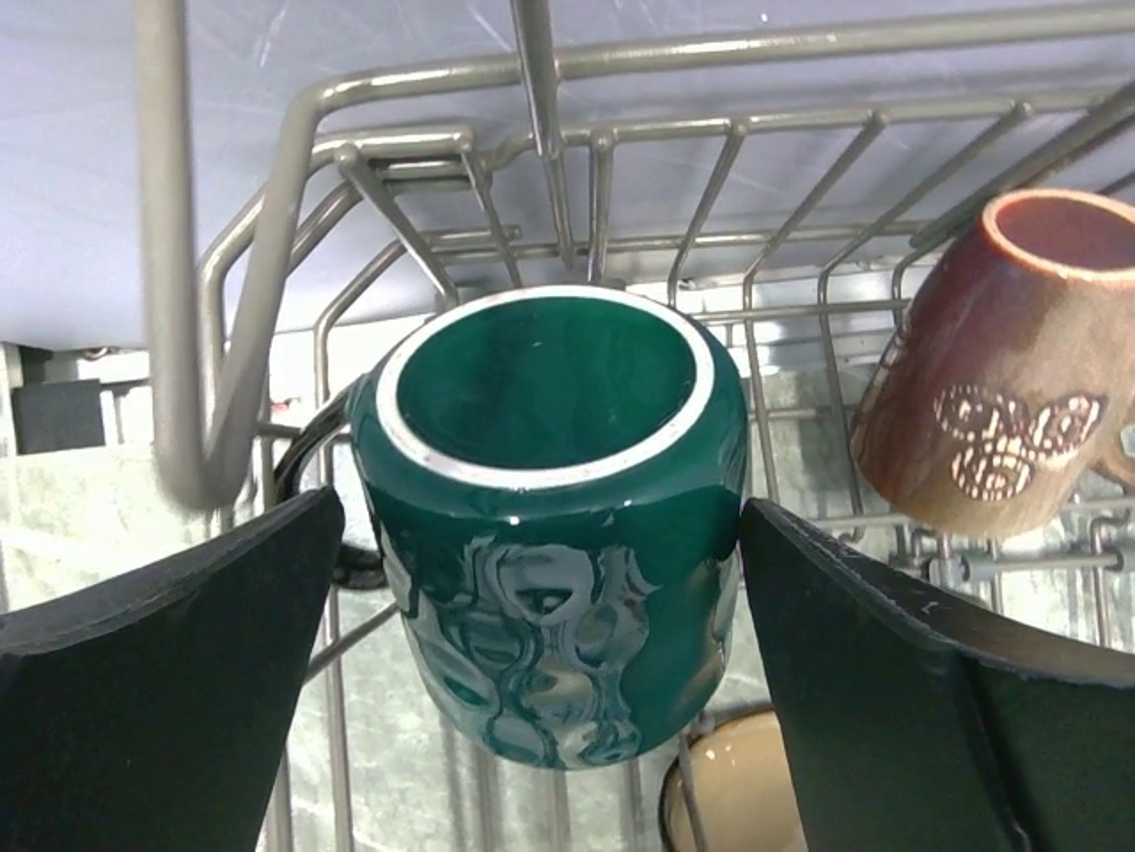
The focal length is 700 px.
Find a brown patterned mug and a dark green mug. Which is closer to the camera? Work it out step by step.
Brown patterned mug: at (999, 398), depth ~ 19.1 cm
Dark green mug: at (550, 439), depth ~ 15.9 cm
Compare the depths: 15.9 < 19.1
Answer: dark green mug
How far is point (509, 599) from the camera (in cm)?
11.5
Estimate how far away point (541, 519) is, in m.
0.108
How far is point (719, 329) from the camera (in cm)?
27.7
